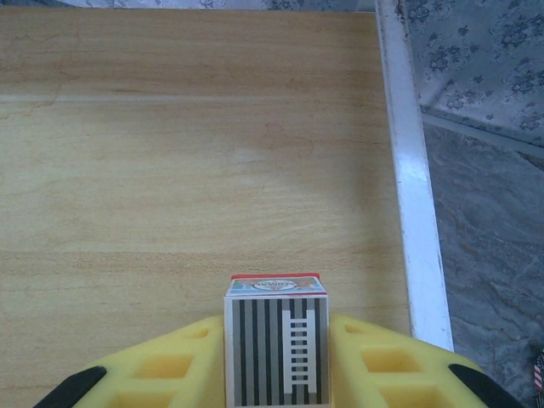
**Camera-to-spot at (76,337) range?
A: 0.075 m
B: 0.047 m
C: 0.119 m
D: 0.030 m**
C

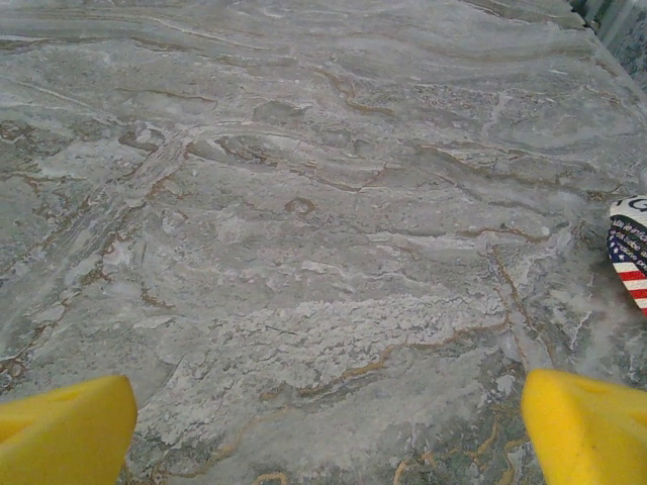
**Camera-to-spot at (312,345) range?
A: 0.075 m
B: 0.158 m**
B

